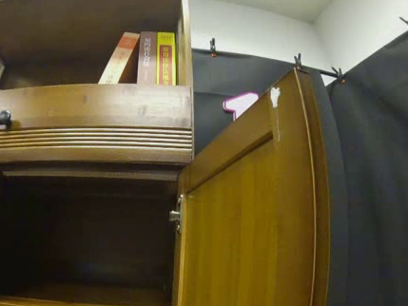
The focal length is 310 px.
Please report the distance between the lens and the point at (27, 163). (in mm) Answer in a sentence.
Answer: The point at (27, 163) is at a depth of 394 millimetres.
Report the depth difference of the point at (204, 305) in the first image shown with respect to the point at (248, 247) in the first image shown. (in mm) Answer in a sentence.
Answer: The point at (204, 305) in the first image shown sits deeper in the scene than the point at (248, 247) in the first image shown, by 59 millimetres.
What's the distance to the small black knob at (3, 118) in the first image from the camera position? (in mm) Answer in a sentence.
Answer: The small black knob at (3, 118) in the first image has a depth from the camera of 389 millimetres.
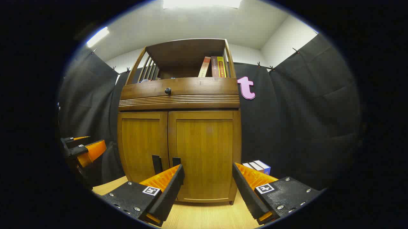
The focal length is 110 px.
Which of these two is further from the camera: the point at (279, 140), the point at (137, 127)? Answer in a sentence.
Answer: Ranking the point at (279, 140) and the point at (137, 127) by depth, the farther comes out as the point at (279, 140).
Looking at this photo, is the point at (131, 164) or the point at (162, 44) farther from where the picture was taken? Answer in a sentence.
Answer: Looking at the point at (131, 164) and the point at (162, 44), the one further back is the point at (162, 44).
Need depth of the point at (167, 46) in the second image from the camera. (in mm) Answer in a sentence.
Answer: The distance from the camera to the point at (167, 46) in the second image is 563 millimetres.
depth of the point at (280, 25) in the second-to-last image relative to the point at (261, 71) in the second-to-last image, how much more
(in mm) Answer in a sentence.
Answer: Subtracting the depth of the point at (261, 71) in the second-to-last image from that of the point at (280, 25) in the second-to-last image gives 442 millimetres.
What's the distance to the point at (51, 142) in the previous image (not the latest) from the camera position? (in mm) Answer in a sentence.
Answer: Along the camera's viewing axis, the point at (51, 142) in the previous image (not the latest) is 408 millimetres out.
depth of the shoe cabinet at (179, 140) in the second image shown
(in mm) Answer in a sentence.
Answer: The image puts the shoe cabinet at (179, 140) in the second image shown at a depth of 368 millimetres.
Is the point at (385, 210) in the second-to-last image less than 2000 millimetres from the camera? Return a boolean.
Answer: True
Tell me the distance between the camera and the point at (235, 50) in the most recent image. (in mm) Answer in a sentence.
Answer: The distance between the lens and the point at (235, 50) in the most recent image is 1424 millimetres.
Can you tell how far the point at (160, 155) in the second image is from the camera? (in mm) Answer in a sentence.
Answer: The distance from the camera to the point at (160, 155) in the second image is 358 millimetres.
